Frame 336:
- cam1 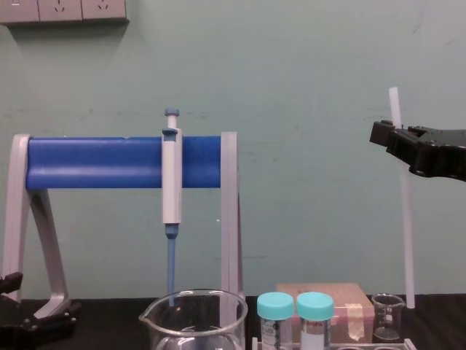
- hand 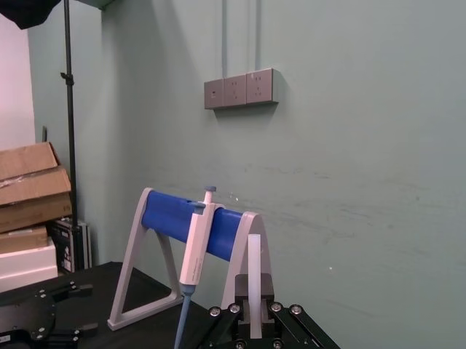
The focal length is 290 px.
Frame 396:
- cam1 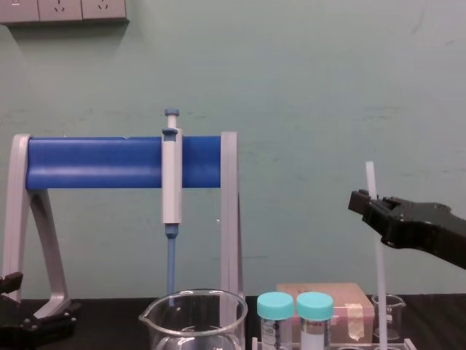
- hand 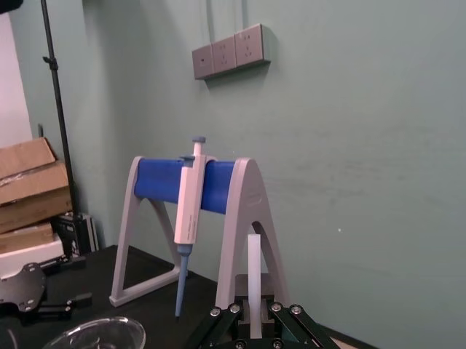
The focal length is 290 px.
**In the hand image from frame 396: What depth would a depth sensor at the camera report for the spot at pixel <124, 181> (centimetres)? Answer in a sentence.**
Measured from the camera, the spot at pixel <124, 181> is 135.0 centimeters away.

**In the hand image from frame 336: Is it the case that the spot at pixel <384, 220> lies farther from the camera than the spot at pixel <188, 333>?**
Yep

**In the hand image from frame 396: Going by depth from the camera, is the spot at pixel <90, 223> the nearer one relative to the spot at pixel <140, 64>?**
Nope

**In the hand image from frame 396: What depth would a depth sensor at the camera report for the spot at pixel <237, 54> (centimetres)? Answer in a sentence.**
The picture puts the spot at pixel <237, 54> at a depth of 76.0 centimeters.

